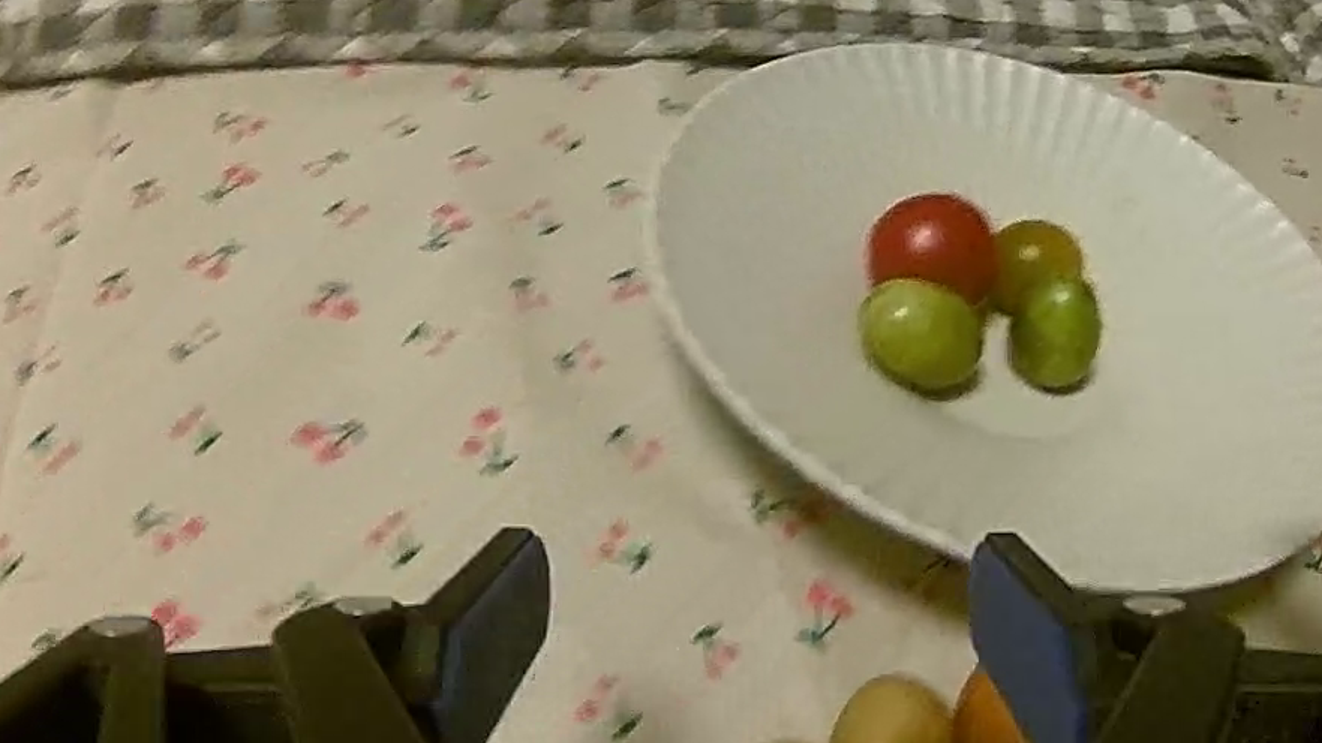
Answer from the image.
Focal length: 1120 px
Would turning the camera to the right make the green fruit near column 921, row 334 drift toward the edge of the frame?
no
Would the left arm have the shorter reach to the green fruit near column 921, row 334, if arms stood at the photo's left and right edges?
no
